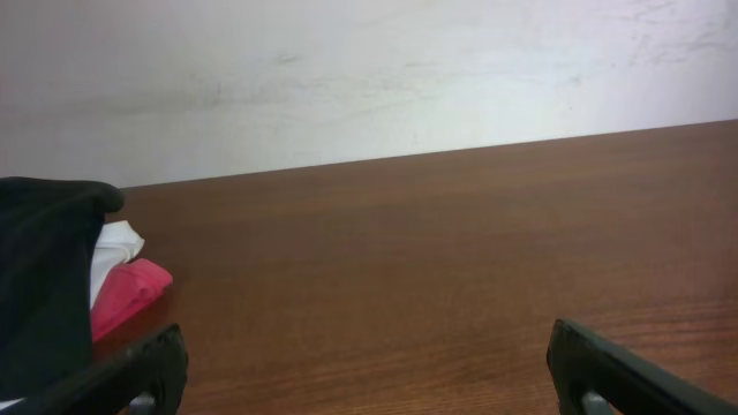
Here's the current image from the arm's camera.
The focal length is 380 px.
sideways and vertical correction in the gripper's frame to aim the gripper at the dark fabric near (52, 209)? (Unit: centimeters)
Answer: 28 cm left, 7 cm down
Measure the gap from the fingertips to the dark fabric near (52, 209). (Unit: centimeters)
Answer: ~37 cm
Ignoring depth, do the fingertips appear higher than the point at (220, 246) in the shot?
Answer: no
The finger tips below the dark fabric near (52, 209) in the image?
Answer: yes
